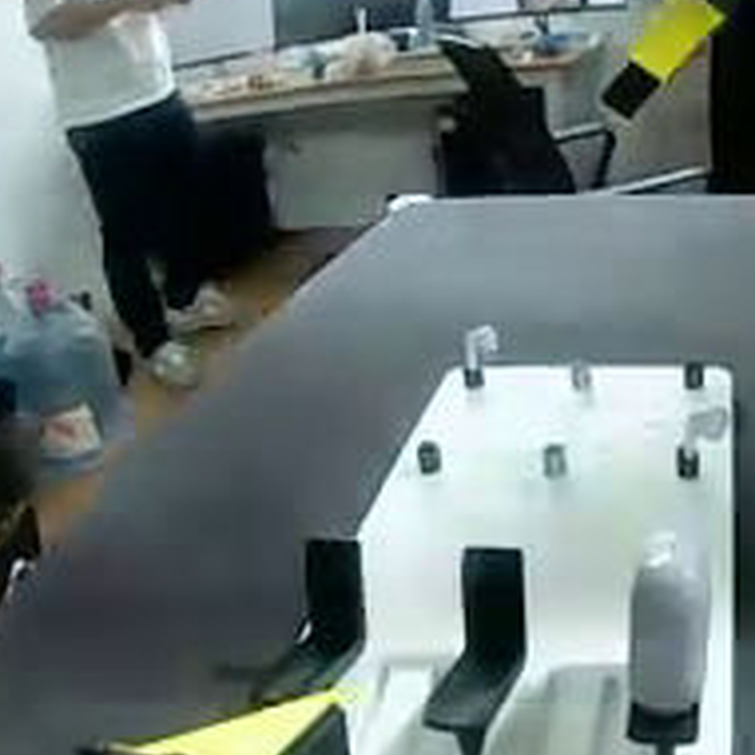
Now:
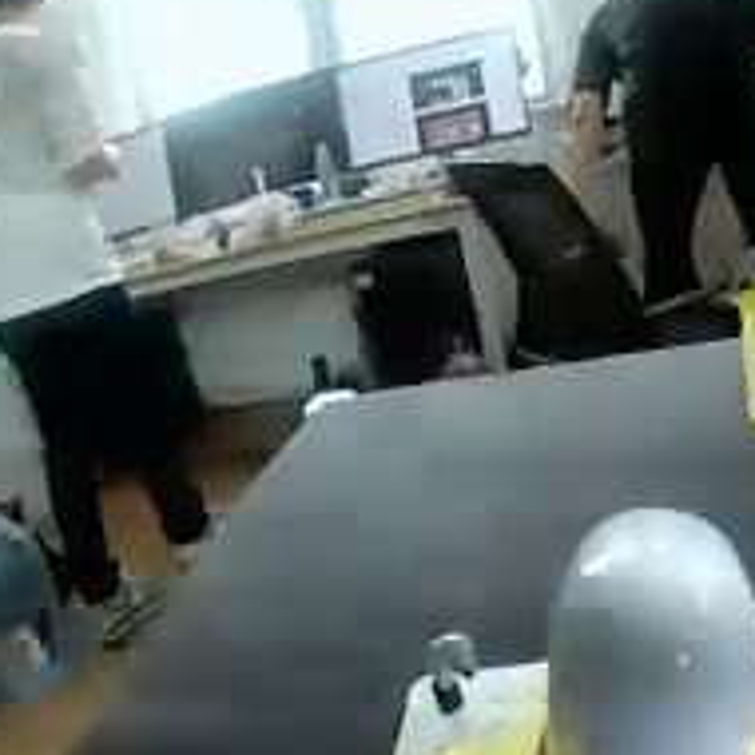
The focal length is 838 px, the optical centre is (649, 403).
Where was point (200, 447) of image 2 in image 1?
[269, 259]
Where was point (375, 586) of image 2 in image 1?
[431, 321]
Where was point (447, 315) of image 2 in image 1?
[521, 167]
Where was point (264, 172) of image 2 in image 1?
[366, 14]
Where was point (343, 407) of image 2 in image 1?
[422, 207]
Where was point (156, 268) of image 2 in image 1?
[248, 91]
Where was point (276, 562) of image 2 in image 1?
[354, 303]
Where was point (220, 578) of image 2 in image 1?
[308, 311]
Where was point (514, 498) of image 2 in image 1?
[549, 277]
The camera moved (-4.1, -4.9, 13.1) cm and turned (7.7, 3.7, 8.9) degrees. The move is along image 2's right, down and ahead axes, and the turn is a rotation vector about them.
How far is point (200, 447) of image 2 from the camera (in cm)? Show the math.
Same point in image 1: (269, 259)
Lens distortion: too large to triangulate
Depth by eye ≈ 270.8 cm
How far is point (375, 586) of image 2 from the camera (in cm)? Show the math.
Same point in image 1: (431, 321)
Lens distortion: too large to triangulate
Depth by eye ≈ 40.3 cm
